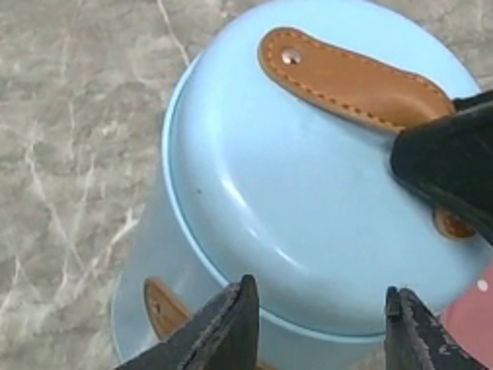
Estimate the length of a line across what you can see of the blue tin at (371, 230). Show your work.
Actual span ≈ 9.5 cm
Opposite edges: (161, 171), (485, 263)
Span in pixels = √((485 − 161)² + (263 − 171)²) = 337 px
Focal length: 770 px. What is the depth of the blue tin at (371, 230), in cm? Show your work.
Depth = focal length × actual span / span in pixels = 770 × 9.5 / 337 = 21.7 cm
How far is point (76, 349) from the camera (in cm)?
32.8
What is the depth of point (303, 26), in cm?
22.6
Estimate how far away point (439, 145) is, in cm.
19.9
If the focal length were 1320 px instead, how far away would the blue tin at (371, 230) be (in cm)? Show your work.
Depth = focal length × actual span / span in pixels = 1320 × 9.5 / 337 = 37.2 cm
